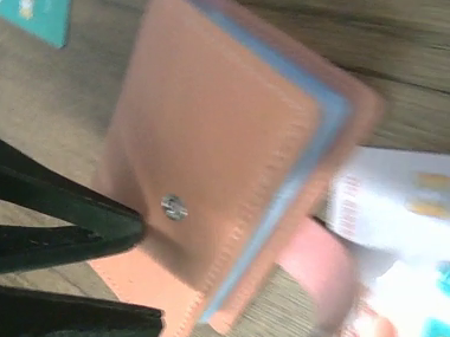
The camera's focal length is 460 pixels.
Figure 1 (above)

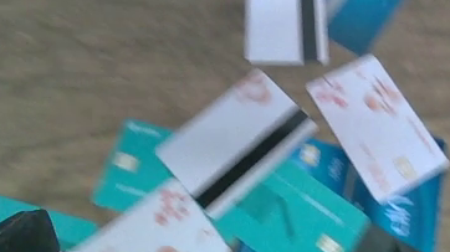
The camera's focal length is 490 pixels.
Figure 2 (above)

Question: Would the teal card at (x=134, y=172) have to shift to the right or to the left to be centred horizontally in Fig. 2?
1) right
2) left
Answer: 1)

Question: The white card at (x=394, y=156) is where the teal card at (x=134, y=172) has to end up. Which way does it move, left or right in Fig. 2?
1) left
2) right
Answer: 2)

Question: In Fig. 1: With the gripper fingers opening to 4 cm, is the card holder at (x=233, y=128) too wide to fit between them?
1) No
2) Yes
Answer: 2)

